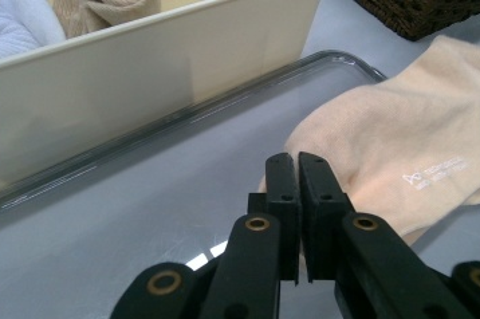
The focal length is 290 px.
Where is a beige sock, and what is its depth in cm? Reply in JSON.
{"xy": [417, 136], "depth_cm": 13.8}
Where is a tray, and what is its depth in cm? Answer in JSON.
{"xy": [134, 207], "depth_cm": 16.5}
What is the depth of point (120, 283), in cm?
14.4
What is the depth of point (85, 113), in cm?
15.1
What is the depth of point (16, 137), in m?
0.138
